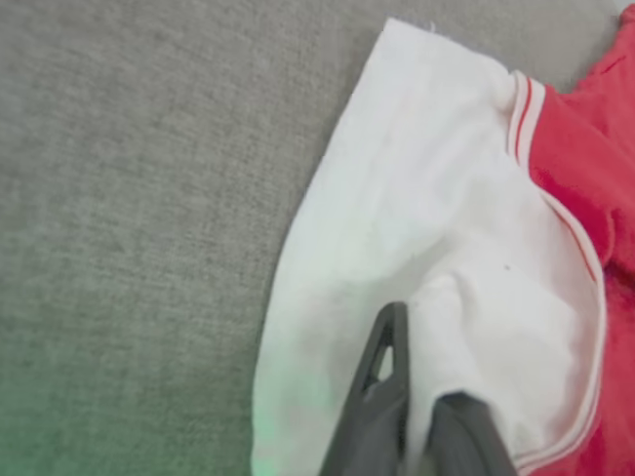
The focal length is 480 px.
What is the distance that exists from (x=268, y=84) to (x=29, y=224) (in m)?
0.07

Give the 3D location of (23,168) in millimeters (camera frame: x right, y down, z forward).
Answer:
(-56, -13, 104)

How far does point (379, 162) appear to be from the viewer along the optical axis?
0.485ft

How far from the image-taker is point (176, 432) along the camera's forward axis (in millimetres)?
105

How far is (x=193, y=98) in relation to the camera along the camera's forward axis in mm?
123

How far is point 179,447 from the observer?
0.343 ft

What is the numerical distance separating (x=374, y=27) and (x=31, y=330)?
13.2 cm

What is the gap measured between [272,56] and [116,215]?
6.0 centimetres

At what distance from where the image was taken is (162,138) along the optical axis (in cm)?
11.7

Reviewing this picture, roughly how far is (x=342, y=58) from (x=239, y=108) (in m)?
0.04

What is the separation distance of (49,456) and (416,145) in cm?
11.8

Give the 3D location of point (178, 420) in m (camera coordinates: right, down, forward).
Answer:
(-0.028, 0.038, 0.105)

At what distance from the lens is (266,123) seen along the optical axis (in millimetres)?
130

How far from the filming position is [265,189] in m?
0.12

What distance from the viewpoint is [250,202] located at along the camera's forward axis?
0.12m

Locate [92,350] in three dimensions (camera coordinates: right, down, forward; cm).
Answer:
(-4.3, 2.2, 10.2)

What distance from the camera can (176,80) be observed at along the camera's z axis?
0.401 ft
